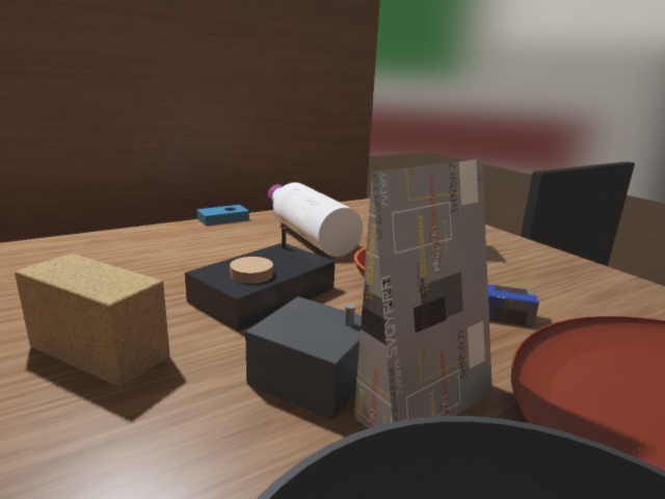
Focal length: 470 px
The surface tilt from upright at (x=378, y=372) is 0°.
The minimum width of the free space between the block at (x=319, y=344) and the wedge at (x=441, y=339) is 1 cm.
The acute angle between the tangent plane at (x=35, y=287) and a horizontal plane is 90°.
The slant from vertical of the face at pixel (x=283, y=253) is 90°.
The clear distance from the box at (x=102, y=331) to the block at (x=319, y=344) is 7 cm.
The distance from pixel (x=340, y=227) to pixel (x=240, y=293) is 19 cm.
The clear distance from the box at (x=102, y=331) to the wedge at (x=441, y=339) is 14 cm.
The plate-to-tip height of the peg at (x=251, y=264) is 1 cm.
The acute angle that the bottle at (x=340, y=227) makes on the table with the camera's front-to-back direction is 30°.
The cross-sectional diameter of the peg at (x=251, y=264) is 4 cm.
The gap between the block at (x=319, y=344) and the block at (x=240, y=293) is 5 cm.
